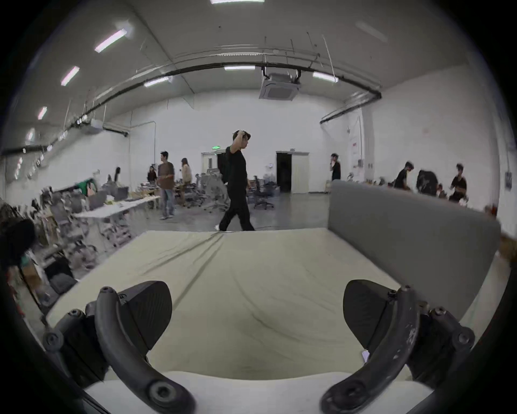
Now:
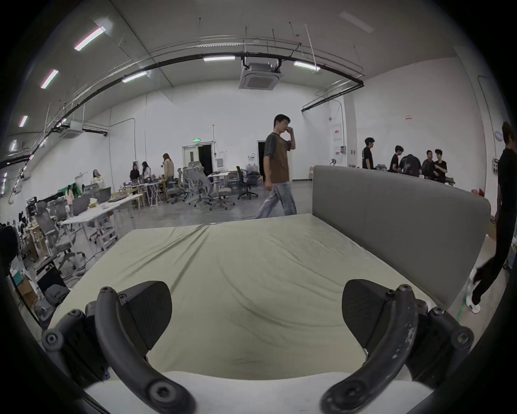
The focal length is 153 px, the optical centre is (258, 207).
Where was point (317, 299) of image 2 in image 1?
[326, 313]
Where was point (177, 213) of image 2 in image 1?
[192, 218]
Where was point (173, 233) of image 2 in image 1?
[187, 237]
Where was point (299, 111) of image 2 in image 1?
[318, 122]
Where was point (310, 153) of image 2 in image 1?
[327, 166]
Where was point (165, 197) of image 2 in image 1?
[181, 201]
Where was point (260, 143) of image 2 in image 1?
[278, 154]
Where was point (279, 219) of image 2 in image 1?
[294, 232]
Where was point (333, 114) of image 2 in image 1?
[351, 127]
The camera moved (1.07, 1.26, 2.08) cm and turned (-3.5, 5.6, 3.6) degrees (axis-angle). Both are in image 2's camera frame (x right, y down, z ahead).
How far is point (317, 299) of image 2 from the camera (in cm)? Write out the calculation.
In image 1: (326, 313)
Lens distortion: too large to triangulate
Depth ~ 54.5 cm
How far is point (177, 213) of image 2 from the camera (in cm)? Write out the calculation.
In image 1: (192, 218)
Lens distortion: too large to triangulate
Depth ~ 347.2 cm
